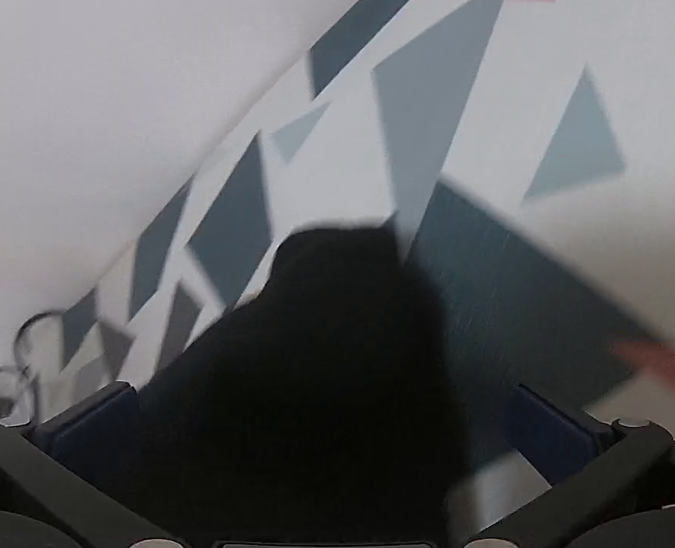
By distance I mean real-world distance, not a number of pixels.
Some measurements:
Prompt: For the log: distance between the spot at 483,202 and the spot at 271,33?
Response: 26.2 cm

Prompt: Tell me the distance from the viewpoint to the spot at 416,183.
Response: 29.8 cm

Prompt: Is the separation between the spot at 595,478 and the camera under 4.5 cm? Reply YES or NO.
Response: NO

Prompt: Okay, how far behind the spot at 483,202 does the spot at 204,176 sit?
Response: 27.0 cm

Prompt: Which is nearer to the camera, would you say: the spot at 370,203 or the spot at 271,33?
Response: The spot at 370,203

